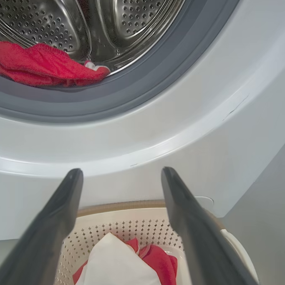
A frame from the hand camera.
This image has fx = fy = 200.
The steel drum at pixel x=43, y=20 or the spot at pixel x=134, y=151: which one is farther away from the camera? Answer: the steel drum at pixel x=43, y=20
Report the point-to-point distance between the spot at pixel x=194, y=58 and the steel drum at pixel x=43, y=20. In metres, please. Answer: around 0.436 m
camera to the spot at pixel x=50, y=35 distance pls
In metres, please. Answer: around 0.497 m
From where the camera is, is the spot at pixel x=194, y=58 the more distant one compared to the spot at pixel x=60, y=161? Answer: nope
